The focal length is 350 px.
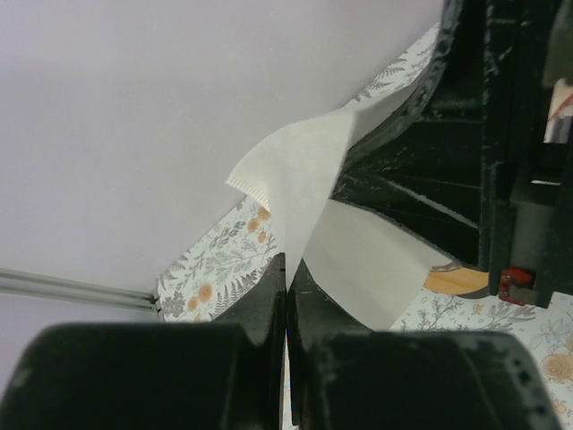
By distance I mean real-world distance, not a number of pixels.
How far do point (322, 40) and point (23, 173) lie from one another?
511mm

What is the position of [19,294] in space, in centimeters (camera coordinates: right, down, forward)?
(-49.9, 14.3, 63.5)

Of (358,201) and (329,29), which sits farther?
(329,29)

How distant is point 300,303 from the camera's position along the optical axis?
92 millimetres

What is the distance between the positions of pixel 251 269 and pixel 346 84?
1.311 ft

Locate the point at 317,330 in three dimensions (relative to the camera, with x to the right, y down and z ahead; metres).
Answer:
(0.005, 0.024, 0.073)

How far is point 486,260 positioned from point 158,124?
1.804 ft

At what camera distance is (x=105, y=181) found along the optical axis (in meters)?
0.589

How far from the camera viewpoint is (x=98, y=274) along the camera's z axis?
737 millimetres

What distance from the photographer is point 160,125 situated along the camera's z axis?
565mm

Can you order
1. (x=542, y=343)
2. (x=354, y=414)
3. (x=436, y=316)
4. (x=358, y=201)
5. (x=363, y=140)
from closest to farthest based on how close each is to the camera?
1. (x=354, y=414)
2. (x=363, y=140)
3. (x=358, y=201)
4. (x=542, y=343)
5. (x=436, y=316)

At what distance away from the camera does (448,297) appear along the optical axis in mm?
478

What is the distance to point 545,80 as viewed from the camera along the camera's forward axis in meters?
0.067

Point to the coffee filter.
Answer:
(304, 171)

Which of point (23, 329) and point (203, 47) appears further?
point (23, 329)

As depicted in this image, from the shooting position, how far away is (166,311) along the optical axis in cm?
78.5

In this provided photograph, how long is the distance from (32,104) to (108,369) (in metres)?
0.566

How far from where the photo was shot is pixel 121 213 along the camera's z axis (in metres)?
0.652
